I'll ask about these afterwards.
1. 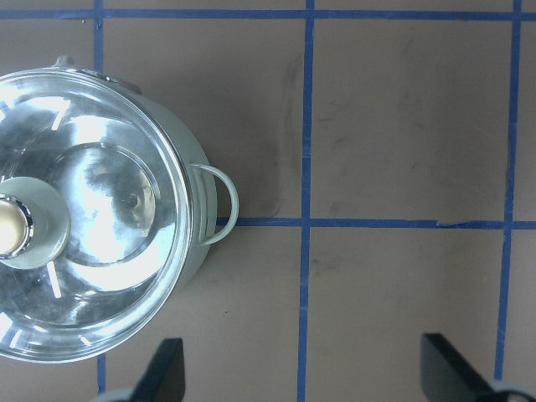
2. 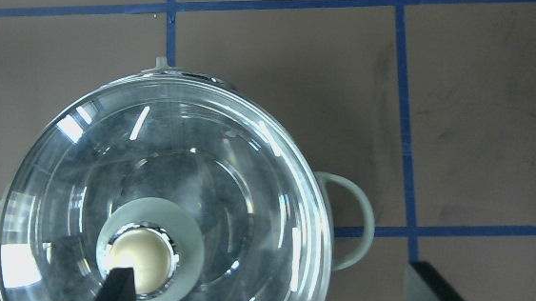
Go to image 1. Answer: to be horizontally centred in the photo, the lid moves right.
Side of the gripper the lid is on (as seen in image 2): left
